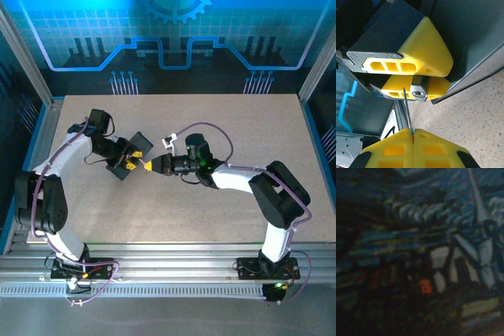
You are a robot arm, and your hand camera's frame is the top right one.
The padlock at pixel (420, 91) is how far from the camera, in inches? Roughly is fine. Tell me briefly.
From the viewpoint of this photo, the padlock at pixel (420, 91) is 4 inches away.
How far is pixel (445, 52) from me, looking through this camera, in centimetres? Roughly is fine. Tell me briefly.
The camera sees pixel (445, 52) at a depth of 10 centimetres.
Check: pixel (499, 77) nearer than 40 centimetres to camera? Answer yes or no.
yes
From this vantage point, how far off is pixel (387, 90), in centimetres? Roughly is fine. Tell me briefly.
In this image, the depth of pixel (387, 90) is roughly 13 centimetres.
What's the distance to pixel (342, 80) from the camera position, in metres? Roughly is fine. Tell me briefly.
Pixel (342, 80) appears at a camera distance of 0.58 metres.
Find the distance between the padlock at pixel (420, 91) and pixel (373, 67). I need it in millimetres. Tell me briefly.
Straight-line distance, the padlock at pixel (420, 91) to pixel (373, 67): 41 millimetres.
